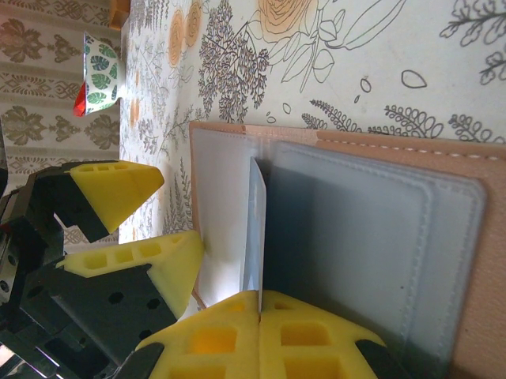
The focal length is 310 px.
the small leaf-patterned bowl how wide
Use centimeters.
~6.0 cm.
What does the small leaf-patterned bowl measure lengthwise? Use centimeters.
~9.4 cm.
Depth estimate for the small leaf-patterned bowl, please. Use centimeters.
~43.9 cm.
